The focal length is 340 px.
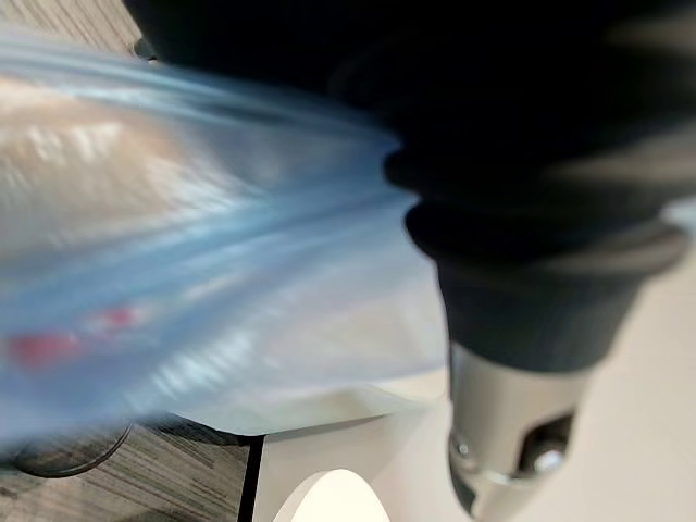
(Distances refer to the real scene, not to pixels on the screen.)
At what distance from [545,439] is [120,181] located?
0.167 metres

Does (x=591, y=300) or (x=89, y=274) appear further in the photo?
(x=89, y=274)

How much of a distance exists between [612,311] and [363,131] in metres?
0.066

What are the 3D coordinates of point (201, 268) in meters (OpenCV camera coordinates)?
(-0.064, -0.005, 0.142)

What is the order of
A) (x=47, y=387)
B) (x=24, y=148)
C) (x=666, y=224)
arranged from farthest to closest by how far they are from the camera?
(x=47, y=387)
(x=24, y=148)
(x=666, y=224)

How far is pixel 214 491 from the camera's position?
2.794 ft

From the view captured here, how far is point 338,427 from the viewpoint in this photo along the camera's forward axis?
40.25 inches

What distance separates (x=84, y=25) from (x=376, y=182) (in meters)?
1.306

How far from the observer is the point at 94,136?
12.3 centimetres

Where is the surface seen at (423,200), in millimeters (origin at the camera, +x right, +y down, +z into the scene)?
(15, -17, 72)

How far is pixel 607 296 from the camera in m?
0.067

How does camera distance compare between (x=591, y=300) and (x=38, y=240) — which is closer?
(x=591, y=300)

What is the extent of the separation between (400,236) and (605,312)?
83 mm

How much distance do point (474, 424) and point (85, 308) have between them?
0.160m

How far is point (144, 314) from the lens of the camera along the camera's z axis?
15.6cm

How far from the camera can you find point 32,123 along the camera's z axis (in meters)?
0.122

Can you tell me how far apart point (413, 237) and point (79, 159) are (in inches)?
5.07

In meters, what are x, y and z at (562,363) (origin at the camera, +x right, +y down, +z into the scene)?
(0.049, 0.019, 0.080)

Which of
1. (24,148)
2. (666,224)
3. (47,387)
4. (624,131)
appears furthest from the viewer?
(47,387)

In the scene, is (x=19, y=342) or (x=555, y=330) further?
(x=19, y=342)

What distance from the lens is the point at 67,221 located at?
0.408 feet

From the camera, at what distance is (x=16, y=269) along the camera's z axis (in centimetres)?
12.7

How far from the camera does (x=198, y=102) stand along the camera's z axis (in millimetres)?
100
